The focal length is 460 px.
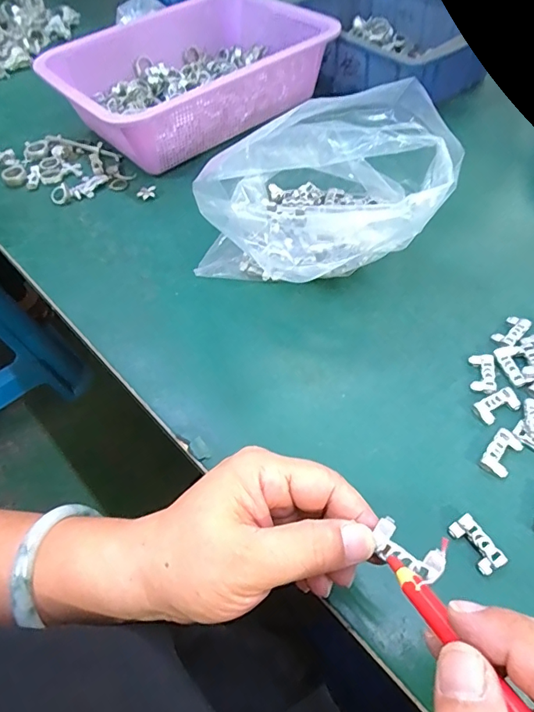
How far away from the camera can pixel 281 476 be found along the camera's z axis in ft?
0.67

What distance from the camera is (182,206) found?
460 millimetres

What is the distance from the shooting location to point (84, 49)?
21.44 inches

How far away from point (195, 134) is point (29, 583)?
0.45 m

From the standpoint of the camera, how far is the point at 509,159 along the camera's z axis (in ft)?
1.61

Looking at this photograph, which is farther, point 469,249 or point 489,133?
point 489,133

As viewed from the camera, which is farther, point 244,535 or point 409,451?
point 409,451

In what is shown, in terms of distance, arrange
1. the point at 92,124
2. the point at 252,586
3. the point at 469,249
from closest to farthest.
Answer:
the point at 252,586
the point at 469,249
the point at 92,124

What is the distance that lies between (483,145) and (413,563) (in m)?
0.48

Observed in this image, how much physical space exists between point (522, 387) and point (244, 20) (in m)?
0.61

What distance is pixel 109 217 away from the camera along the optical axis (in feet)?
1.53

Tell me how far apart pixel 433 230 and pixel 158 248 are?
0.26 m

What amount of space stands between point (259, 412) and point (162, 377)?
8.2cm

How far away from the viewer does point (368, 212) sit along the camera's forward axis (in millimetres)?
319

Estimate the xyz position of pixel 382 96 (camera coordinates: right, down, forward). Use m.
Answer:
(0.080, -0.179, 0.316)

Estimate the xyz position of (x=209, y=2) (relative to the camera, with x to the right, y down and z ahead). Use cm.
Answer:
(-7.6, -46.2, 59.7)

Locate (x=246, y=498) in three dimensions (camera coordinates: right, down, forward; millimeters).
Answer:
(-9, 62, 198)

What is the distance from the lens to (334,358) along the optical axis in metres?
0.35

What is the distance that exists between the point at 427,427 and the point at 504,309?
0.13 metres

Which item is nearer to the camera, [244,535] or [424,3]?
[244,535]

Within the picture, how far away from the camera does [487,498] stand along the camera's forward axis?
0.28m

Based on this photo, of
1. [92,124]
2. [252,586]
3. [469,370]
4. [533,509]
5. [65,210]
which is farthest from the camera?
[92,124]

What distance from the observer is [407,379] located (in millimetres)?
331
